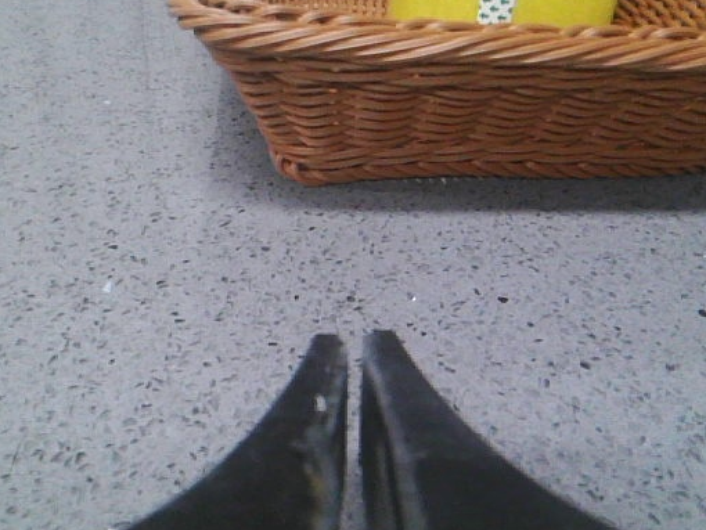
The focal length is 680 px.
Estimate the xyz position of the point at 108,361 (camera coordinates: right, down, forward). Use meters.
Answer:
(-0.062, 0.024, 0.176)

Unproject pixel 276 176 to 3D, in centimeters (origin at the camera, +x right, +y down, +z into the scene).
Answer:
(-2.8, -3.3, 24.8)

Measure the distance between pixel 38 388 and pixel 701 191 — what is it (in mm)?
236

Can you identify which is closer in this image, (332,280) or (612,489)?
(612,489)

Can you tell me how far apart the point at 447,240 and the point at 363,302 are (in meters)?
0.04

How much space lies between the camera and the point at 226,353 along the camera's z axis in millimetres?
181

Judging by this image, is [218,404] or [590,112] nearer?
[218,404]

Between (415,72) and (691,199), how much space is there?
5.13 inches

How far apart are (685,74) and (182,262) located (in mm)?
159

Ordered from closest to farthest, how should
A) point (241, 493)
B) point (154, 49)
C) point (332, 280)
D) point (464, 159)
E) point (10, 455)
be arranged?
point (241, 493) → point (10, 455) → point (332, 280) → point (464, 159) → point (154, 49)

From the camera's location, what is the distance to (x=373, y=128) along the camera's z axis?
0.22 m

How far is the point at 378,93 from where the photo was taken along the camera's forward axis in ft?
0.65

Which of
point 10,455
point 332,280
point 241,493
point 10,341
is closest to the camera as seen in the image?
point 241,493

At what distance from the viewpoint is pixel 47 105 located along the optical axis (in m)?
0.28

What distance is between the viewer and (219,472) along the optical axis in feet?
0.24

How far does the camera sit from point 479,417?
17.1cm

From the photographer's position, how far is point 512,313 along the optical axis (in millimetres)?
200

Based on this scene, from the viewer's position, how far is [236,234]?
220 millimetres

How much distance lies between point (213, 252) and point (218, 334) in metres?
0.04

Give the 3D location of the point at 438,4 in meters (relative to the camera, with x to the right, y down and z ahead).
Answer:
(0.038, -0.117, 0.301)

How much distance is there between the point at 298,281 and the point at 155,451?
0.218 feet

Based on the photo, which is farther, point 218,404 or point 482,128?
point 482,128

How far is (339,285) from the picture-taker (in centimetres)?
20.5
